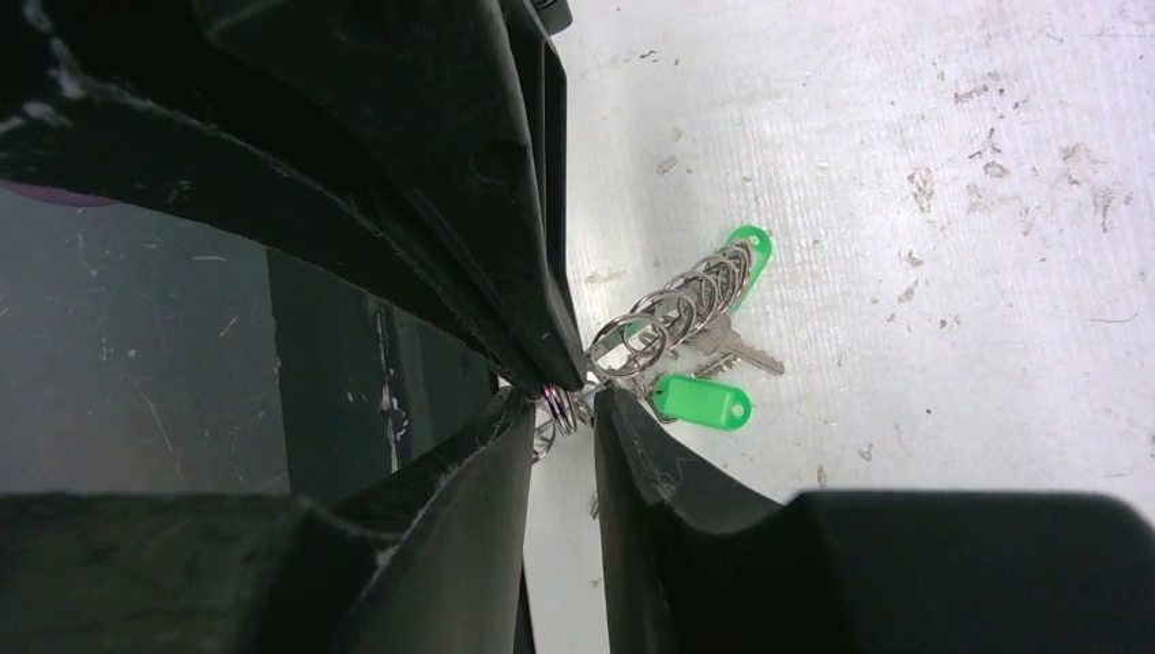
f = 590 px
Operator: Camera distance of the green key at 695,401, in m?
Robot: 0.293
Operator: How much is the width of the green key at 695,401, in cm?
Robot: 2.2
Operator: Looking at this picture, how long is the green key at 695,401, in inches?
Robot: 1.9
